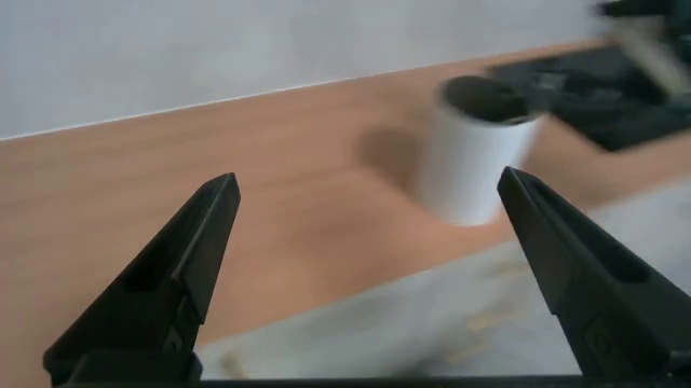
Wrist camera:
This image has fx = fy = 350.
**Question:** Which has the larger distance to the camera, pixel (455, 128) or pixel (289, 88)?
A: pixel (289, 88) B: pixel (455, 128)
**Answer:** A

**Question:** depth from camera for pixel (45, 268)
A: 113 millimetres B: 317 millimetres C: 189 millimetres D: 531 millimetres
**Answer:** D

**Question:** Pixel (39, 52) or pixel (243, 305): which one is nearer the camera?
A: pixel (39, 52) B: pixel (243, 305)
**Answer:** B

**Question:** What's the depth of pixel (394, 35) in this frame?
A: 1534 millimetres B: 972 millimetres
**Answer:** B

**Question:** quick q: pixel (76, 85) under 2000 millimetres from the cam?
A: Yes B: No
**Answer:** A

